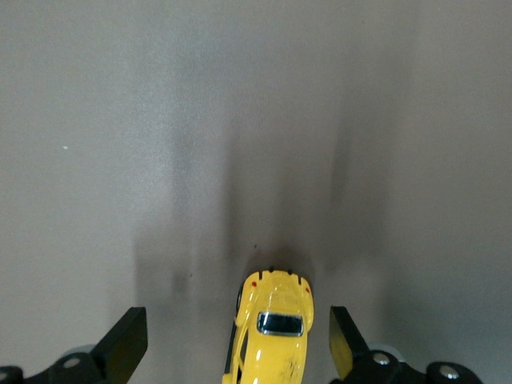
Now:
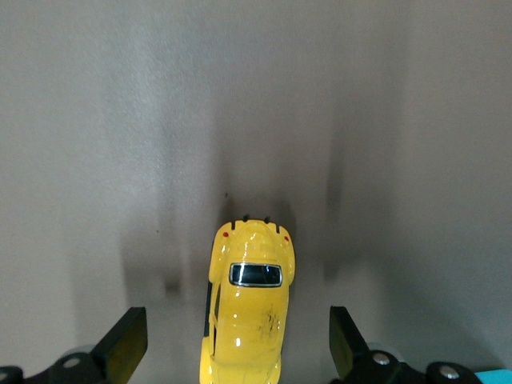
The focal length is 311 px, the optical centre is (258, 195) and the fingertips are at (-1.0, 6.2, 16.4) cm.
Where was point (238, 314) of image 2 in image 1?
[263, 359]
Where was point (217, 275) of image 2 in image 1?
[244, 320]
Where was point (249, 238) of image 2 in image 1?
[274, 288]
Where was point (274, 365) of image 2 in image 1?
out of view
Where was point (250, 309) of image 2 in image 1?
[274, 355]
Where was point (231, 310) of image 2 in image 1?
[257, 355]
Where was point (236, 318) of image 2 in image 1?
[261, 363]
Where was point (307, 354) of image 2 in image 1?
out of view
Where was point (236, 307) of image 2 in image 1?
[261, 353]
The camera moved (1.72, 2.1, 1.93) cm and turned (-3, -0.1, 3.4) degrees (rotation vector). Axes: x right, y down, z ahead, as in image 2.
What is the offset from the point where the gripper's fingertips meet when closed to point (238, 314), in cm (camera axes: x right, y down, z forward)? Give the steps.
Match in image 1: (263, 359)
Lens distortion: small
Without the rotation = (263, 359) rotated by (3, 0.1, -3.4) degrees = (272, 338)
Disparity in x = 272 - 238 = 34 px
Pixels from centre = 272 - 258 = 14 px
Depth = (focal length * move right - pixels from centre * move ahead) / disparity = (311 * 1.72 - 14 * 1.93) / 34 = (534.92 - 27.02) / 34 = 507.9 / 34 = 14.9 cm
Right of the camera = (x - centre x) * depth / focal length = (238 - 258) * 14.9 / 311 = -1.0 cm
Down from the camera = (y - centre y) * depth / focal length = (314 - 195) * 14.9 / 311 = 5.7 cm
Offset = (right, down, depth) - fingertips = (-1.0, 5.7, 14.9) - (-1.0, 6.2, 16.4) = (0.0, -0.5, -1.5) cm
Is that point where the fingertips would close? yes
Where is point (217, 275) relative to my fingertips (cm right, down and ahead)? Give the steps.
Match in image 1: (244, 320)
Lens distortion: small
Without the rotation = (244, 320) rotated by (3, 0.1, -3.4) degrees = (252, 302)
Disparity in x = 252 - 217 = 35 px
Pixels from centre = 252 - 258 = -6 px
Depth = (focal length * move right - pixels from centre * move ahead) / disparity = (311 * 1.72 - (-6) * 1.93) / 35 = (534.92 - (-11.58)) / 35 = 546.5 / 35 = 15.6 cm
Right of the camera = (x - centre x) * depth / focal length = (217 - 258) * 15.6 / 311 = -2.1 cm
Down from the camera = (y - centre y) * depth / focal length = (275 - 195) * 15.6 / 311 = 4.0 cm
Offset = (right, down, depth) - fingertips = (-2.1, 4.0, 15.6) - (-1.0, 6.2, 16.4) = (-1.1, -2.2, -0.8) cm
Is that point where the fingertips would close? no
